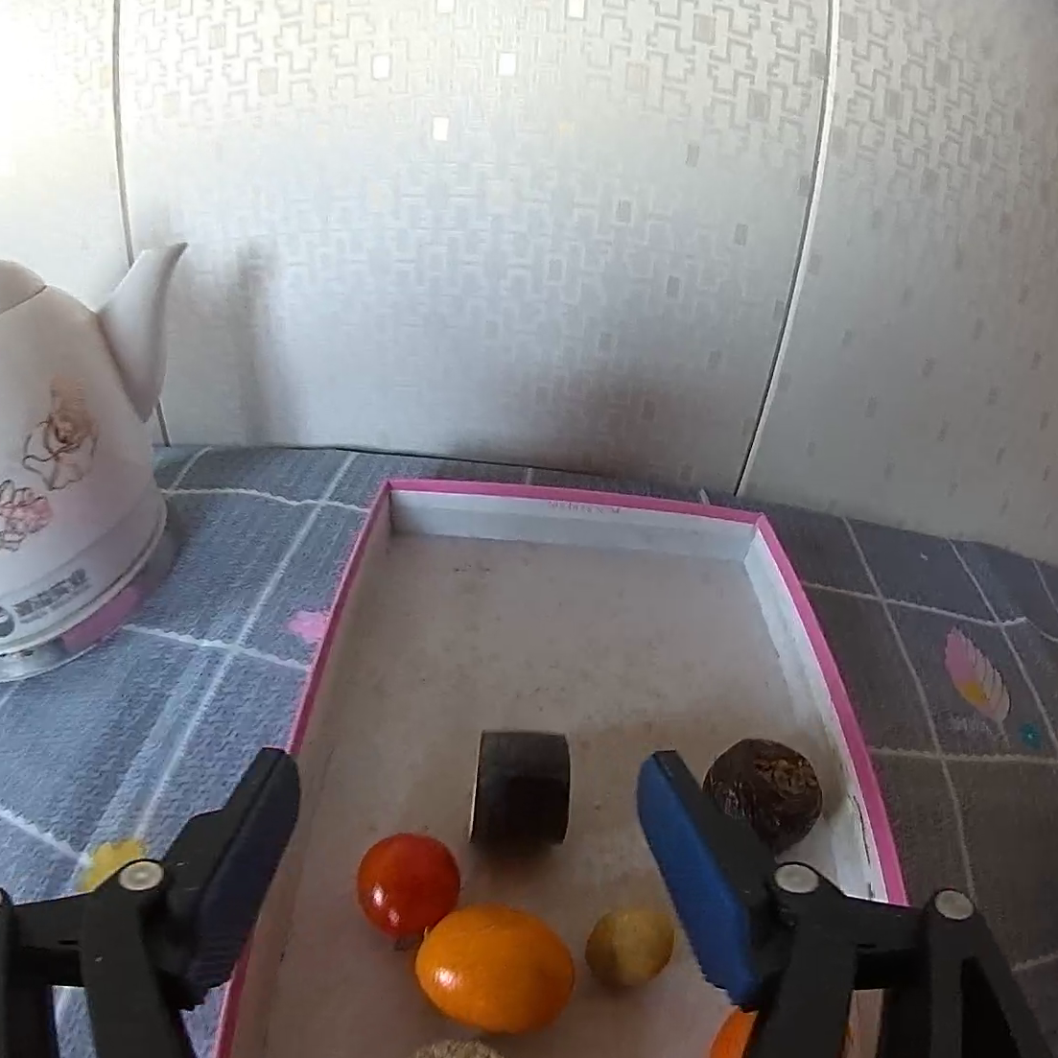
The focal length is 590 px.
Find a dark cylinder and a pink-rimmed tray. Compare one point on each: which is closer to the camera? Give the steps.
Dark cylinder: at (521, 787), depth: about 15.2 cm
Pink-rimmed tray: at (663, 635), depth: about 24.2 cm
Comparison: 15.2 < 24.2
Closer to the camera: dark cylinder
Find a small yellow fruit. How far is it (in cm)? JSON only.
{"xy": [628, 945], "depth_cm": 12.9}
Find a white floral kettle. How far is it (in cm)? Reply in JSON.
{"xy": [0, 486], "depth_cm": 16.7}
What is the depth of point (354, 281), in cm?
28.7
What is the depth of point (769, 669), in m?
0.228
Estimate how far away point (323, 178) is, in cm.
24.7
